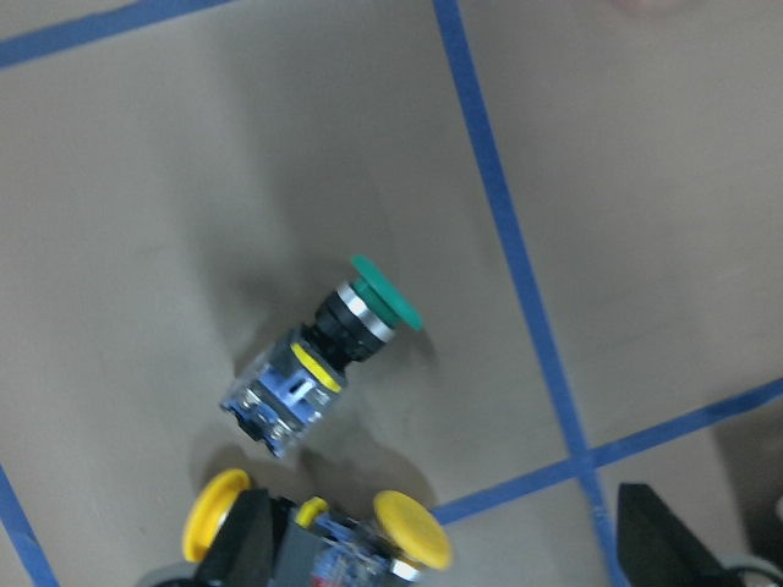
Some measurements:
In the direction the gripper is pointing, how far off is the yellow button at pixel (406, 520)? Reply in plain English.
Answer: 67 mm in the pointing direction.
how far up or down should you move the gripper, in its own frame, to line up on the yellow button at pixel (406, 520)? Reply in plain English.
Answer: Jog 42 mm down.
